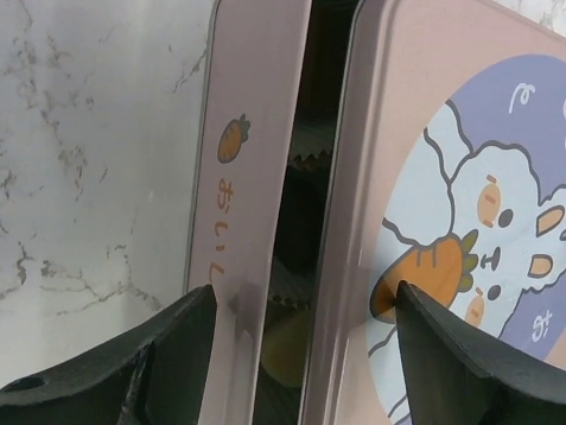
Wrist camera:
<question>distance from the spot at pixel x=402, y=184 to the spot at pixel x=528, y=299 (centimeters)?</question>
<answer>I get 10.5 centimeters.</answer>
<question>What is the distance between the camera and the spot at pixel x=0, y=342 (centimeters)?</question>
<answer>It's roughly 15.1 centimeters from the lens.</answer>
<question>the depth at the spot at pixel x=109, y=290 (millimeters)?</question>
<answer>Around 167 millimeters.</answer>
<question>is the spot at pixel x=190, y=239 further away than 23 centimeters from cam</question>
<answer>no</answer>
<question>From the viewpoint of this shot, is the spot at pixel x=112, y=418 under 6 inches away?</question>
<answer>yes</answer>
